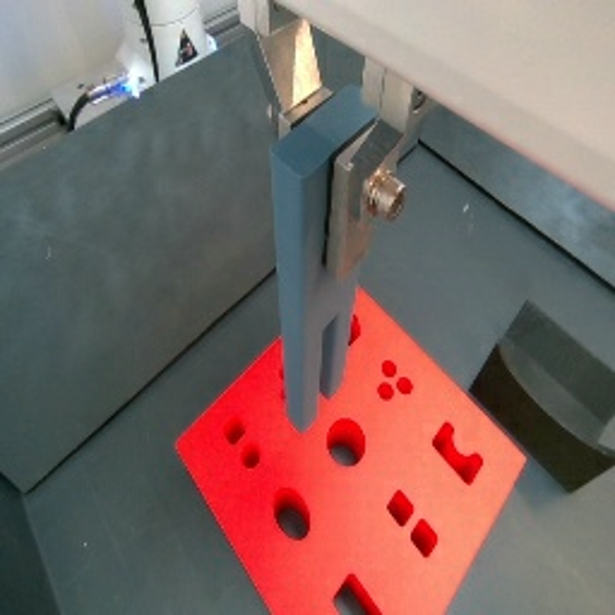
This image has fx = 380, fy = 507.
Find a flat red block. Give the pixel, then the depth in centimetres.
x=229, y=493, 32 centimeters
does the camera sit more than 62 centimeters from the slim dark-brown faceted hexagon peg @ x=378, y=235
Not visible.
